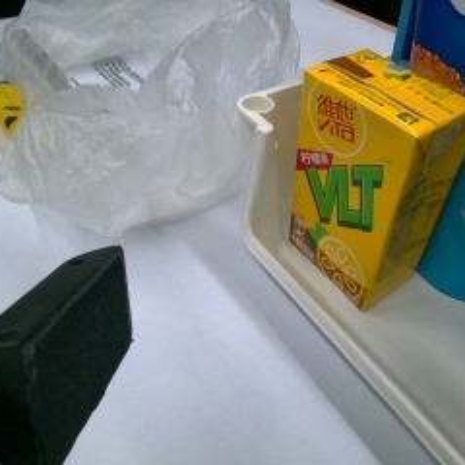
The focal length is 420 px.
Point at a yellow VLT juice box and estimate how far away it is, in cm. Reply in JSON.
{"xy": [386, 123], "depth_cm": 15.6}
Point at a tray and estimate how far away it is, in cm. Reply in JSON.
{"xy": [417, 345], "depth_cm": 21.0}
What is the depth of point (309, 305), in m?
0.20
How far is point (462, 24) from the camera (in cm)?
18.2
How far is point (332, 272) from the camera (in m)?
0.23
